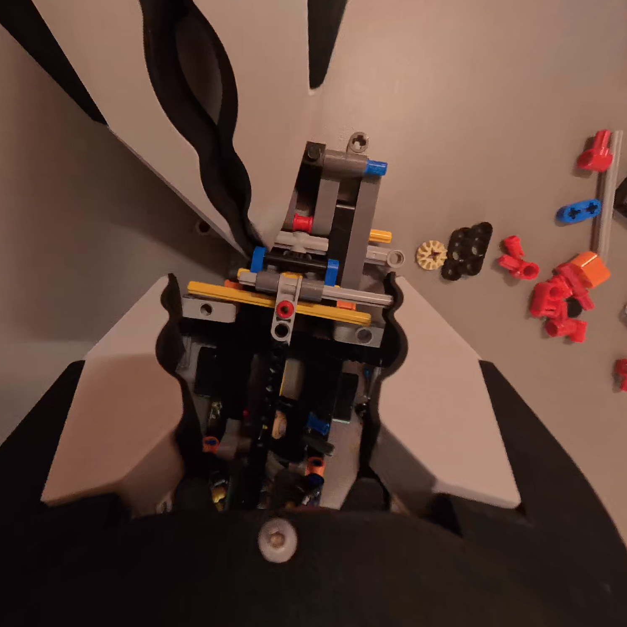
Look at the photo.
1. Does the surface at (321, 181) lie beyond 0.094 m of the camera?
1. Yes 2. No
1. Yes
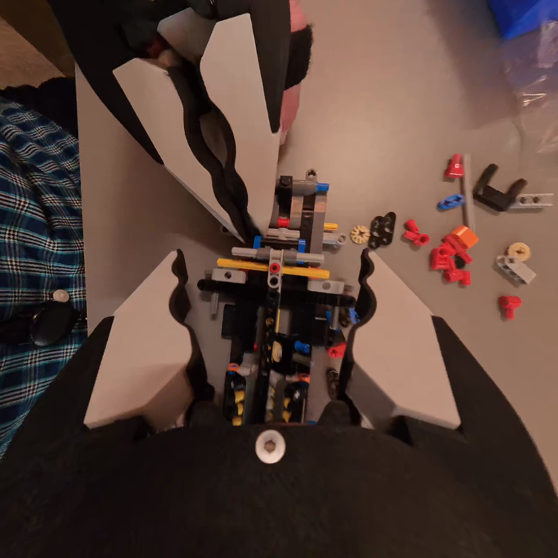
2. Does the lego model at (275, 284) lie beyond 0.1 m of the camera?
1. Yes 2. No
1. Yes
